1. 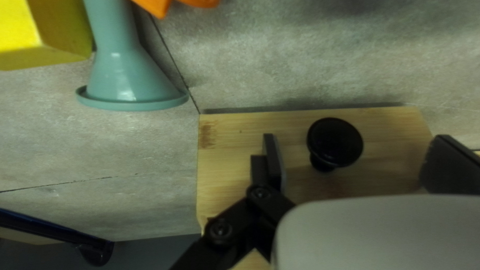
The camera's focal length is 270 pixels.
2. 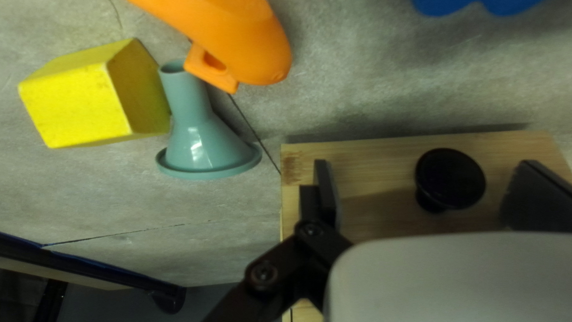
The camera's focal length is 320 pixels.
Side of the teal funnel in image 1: left.
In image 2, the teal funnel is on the left.
